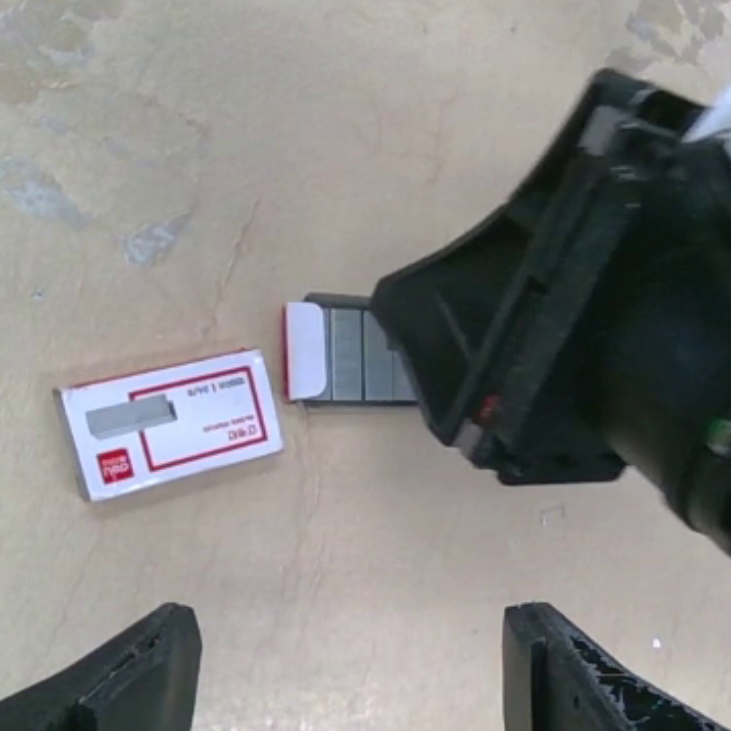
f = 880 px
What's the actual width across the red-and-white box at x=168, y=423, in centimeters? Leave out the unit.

3.6

